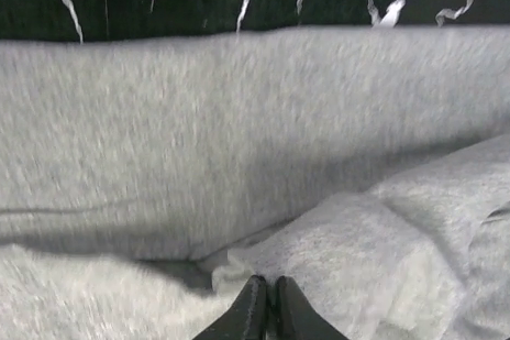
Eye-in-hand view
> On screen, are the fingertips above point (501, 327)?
Yes.
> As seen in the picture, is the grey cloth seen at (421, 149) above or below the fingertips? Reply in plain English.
In the picture, the grey cloth seen at (421, 149) is above the fingertips.
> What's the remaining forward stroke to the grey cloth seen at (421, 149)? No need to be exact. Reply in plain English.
0.10 metres forward.
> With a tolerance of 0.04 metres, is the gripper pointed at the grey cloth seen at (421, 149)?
No.
